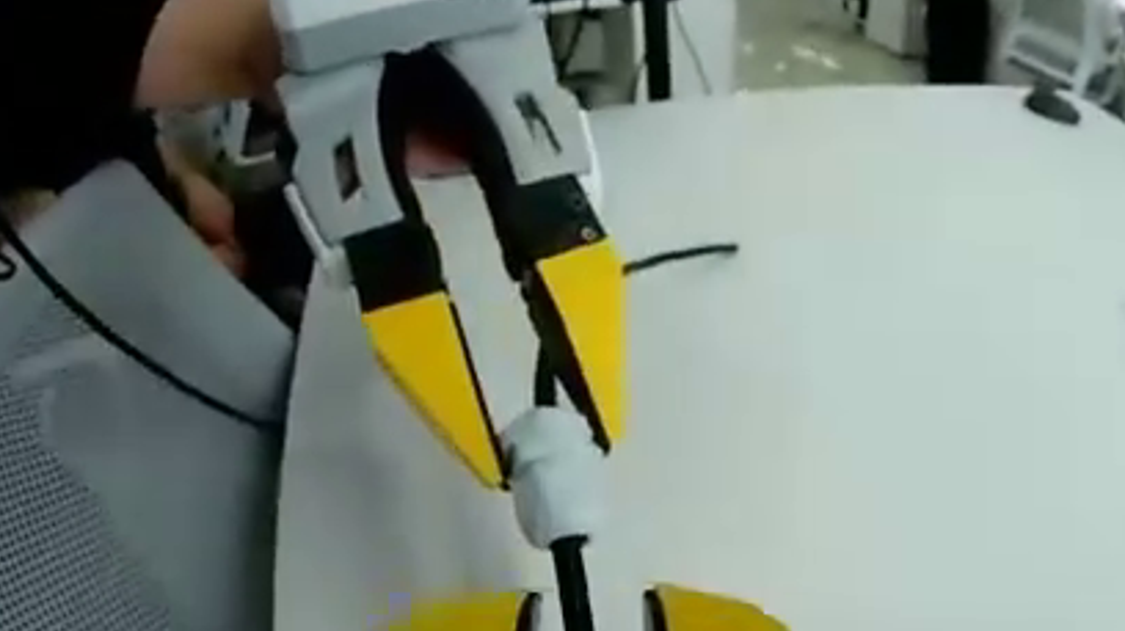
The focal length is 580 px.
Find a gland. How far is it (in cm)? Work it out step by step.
Pixel: (550, 469)
Endpoints: (508, 486), (604, 462)
Apparent size = sqrt((604 - 508)**2 + (486 - 462)**2) = 99 px
True size ~ 2.3 cm
Depth = focal length * true size / apparent size = 580 * 2.3 / 99 = 13.5 cm
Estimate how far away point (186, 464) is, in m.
0.23
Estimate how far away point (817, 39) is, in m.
3.56
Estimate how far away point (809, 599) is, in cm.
19.2
